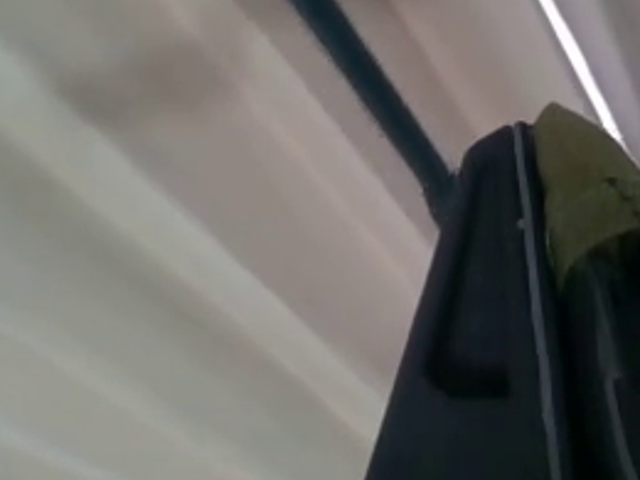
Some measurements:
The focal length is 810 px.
(1) Need depth of the surface at (284,338) from the camera.
Solution: 102.5 cm from the camera.
(2) Can you tell how far the surface at (18,33) is from the camera?
Solution: Its depth is about 69.3 cm.
(3) Depth estimate for the surface at (308,338), please.
Solution: That's 102.8 cm.
(4) For the log: distance between the surface at (70,178) and the surface at (306,476)?
Solution: Around 64.3 cm.
(5) Which is farther from the spot the photo was taken from, the surface at (99,444) or the surface at (70,178)?
Solution: the surface at (99,444)
(6) what depth is the surface at (306,476) at
Solution: I'd estimate 126.7 cm.
(7) depth from camera for the surface at (55,158)
Solution: 80.7 cm, roughly.
(8) Please determine how far apart the surface at (18,33) and the surface at (284,338) are.
Solution: Straight line: 48.1 cm.
